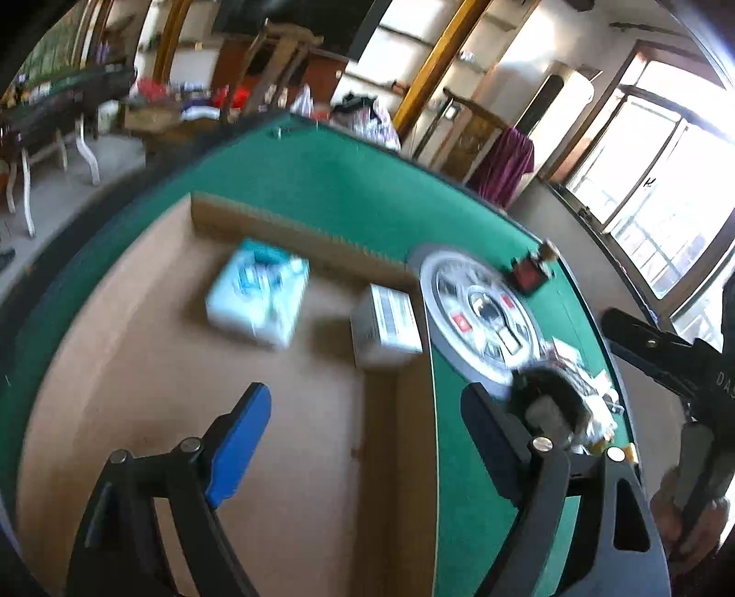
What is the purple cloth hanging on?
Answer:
A wooden chair
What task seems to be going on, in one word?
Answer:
Packing
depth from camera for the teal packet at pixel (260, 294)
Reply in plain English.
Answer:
About 17.1 cm from the camera.
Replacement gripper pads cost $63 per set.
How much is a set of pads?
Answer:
$63 per set
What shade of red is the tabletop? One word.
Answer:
Green
